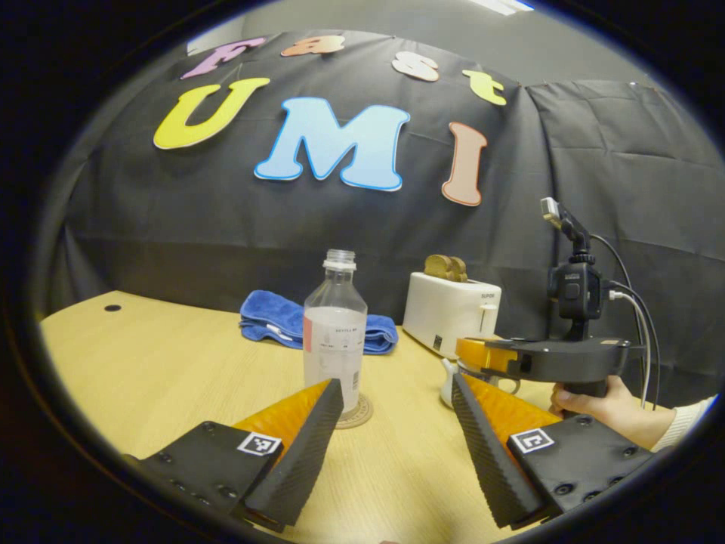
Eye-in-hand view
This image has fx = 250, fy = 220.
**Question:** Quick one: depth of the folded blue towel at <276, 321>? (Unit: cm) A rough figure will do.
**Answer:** 47 centimetres from the camera.

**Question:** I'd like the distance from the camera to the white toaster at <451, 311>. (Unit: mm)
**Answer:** Close to 425 millimetres.

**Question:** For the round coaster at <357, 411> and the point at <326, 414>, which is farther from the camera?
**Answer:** The round coaster at <357, 411> is farther.

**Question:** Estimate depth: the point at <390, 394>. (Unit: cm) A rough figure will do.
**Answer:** It's roughly 30 centimetres from the lens.

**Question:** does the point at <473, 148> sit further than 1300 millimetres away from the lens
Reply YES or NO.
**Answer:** NO

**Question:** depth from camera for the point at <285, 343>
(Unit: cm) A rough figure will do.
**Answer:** It's 43 centimetres away.

